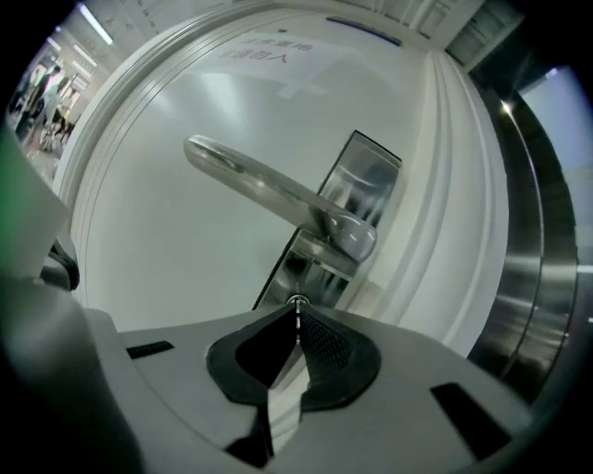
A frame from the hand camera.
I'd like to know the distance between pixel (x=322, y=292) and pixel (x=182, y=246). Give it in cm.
approx. 16.1 cm
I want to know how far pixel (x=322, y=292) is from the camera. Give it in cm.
approx. 12.2 cm
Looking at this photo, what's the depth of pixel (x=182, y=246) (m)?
approx. 0.134 m
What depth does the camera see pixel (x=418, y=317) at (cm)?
approx. 9.3 cm
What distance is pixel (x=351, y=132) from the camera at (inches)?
approx. 5.4 in
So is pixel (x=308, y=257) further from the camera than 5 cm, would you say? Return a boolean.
true
